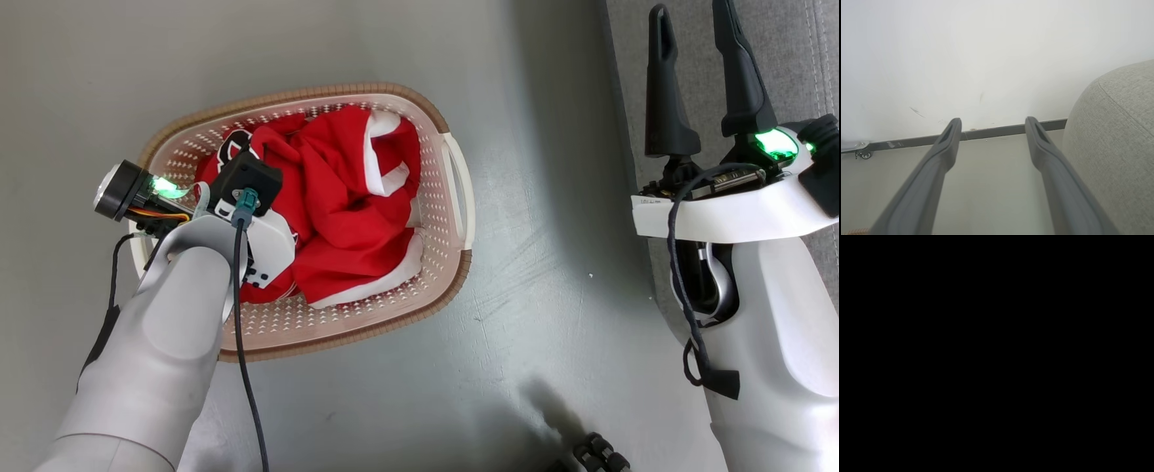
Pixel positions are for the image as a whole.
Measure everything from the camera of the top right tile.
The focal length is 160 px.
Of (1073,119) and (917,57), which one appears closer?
(1073,119)

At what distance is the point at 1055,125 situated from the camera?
677mm

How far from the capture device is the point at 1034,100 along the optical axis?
0.61m

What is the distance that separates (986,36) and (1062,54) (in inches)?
9.11

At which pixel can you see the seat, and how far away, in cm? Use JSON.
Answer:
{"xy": [1134, 136], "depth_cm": 18.3}

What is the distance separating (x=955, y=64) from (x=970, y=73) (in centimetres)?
5.6

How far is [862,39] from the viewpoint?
1.597ft

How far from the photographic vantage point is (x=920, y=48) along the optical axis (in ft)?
1.66

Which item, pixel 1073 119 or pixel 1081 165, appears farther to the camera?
pixel 1073 119

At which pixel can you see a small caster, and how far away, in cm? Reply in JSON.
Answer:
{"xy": [865, 155], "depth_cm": 71.2}

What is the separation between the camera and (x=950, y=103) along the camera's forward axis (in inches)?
24.28

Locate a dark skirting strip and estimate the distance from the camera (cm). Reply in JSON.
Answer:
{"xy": [998, 130], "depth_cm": 69.2}

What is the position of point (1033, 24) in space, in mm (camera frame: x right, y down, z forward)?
(98, -253, 468)

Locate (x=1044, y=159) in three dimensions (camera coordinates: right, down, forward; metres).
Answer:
(0.024, 0.021, 0.083)

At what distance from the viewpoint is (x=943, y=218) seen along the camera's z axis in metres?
0.46

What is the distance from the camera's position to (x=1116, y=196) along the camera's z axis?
186 millimetres

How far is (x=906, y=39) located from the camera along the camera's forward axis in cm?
48.9

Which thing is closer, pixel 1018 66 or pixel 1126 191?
pixel 1126 191

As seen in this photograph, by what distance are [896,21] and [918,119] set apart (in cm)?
35.2

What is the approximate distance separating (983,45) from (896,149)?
633mm
